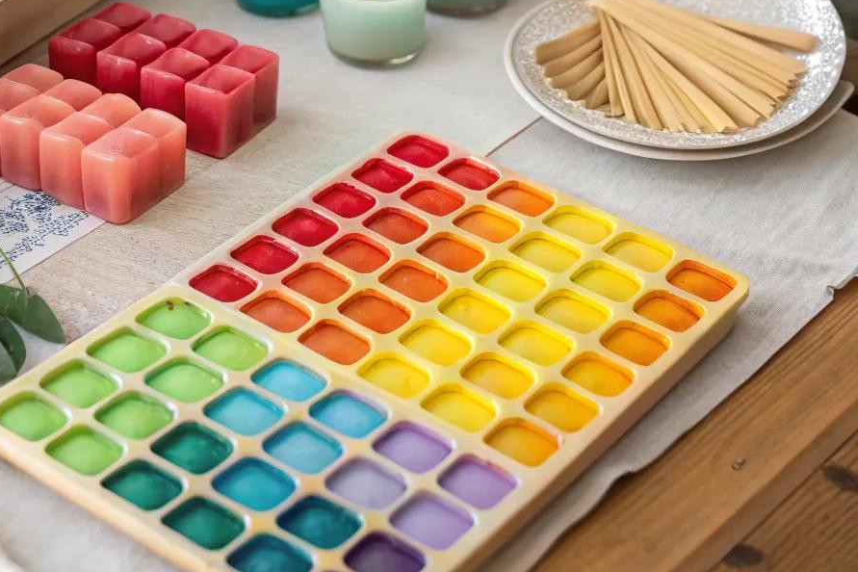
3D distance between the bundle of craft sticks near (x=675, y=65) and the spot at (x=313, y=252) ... 0.22 m
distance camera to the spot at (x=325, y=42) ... 1.28 m
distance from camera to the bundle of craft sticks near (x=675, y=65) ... 1.22 m
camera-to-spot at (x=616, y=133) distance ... 1.18 m
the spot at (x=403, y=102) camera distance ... 1.22 m
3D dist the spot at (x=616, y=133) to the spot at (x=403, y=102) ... 0.11 m
